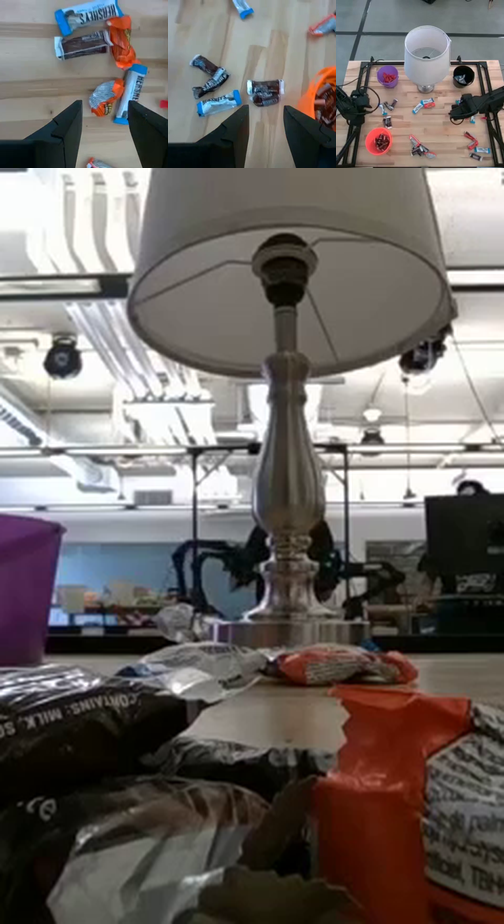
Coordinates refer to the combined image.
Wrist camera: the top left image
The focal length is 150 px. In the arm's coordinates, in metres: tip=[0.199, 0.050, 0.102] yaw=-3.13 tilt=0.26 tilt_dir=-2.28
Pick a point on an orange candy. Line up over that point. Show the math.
Orange candy: pixel (103, 98)
Where the gripper would land: (88, 82)
Offset right in the image ≈ 0.019 m
Offset up in the image ≈ -0.020 m
Image right, in the arm's axes = (cos(yaw), sin(yaw)) = (cos(-3.13), sin(-3.13)) = (-1.000, -0.012)
Image up, in the arm's axes = (-sin(yaw), cos(yaw)) = (0.012, -1.000)
Move = offset right · image right + offset up · image up = 0.019 · (-1.000, -0.012) + (-0.020) · (0.012, -1.000) = (-0.019, 0.020) m
Goal = tip + move = (0.199, 0.050) + (-0.019, 0.020) = (0.180, 0.070) m
Length of the move = √((-0.019)² + 0.020²) = 0.028 m
Lined up before the move (within 0.02 m)? 0.028 ≥ 0.02, so no
